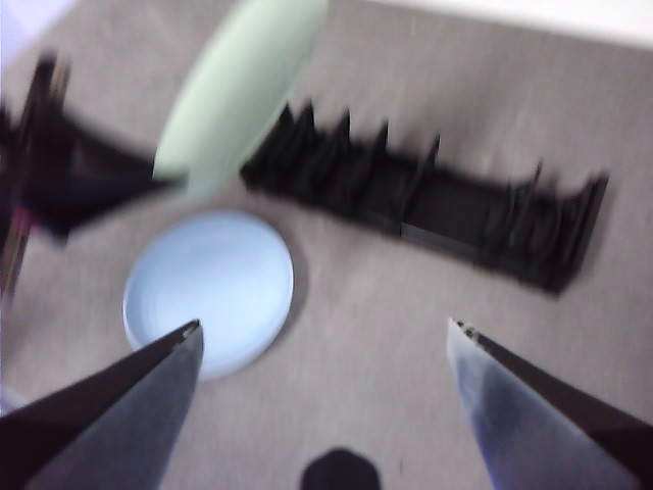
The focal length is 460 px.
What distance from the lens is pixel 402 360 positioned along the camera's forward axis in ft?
1.59

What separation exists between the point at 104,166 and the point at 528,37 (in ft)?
1.99

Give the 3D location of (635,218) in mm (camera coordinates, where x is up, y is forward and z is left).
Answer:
(28, 520, -338)

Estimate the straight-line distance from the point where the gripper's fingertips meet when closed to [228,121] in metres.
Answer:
0.24

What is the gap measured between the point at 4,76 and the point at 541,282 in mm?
906

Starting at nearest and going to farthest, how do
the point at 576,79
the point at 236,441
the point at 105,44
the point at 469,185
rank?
the point at 236,441
the point at 469,185
the point at 576,79
the point at 105,44

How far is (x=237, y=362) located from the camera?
1.656ft

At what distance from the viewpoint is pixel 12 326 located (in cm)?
56.4

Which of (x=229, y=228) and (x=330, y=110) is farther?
(x=330, y=110)

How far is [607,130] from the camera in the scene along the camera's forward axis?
0.58 metres

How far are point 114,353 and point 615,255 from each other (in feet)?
1.87

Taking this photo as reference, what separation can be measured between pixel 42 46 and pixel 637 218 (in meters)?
0.96

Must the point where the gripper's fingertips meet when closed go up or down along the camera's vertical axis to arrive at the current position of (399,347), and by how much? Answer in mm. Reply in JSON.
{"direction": "down", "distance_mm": 85}

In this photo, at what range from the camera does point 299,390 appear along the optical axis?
1.587 feet

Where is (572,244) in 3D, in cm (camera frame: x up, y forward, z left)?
(-0.1, 44.0, -22.7)

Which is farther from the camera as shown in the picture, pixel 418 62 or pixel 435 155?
pixel 418 62

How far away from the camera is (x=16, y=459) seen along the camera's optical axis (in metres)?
0.06

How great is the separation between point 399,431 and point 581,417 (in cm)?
40.0

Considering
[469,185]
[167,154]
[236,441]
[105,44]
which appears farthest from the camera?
[105,44]

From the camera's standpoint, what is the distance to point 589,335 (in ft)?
1.54

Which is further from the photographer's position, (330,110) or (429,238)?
(330,110)

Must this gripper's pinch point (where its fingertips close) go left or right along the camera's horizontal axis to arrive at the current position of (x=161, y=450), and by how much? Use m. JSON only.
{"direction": "left", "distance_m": 0.039}

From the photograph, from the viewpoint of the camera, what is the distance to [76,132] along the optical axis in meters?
0.34

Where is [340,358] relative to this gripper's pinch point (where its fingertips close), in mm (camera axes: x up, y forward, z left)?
(-98, 359, -6)

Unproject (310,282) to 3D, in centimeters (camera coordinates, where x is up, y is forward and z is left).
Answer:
(-4.6, 54.0, 2.8)

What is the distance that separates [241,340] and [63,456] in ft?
1.50

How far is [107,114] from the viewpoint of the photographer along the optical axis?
71.1 cm
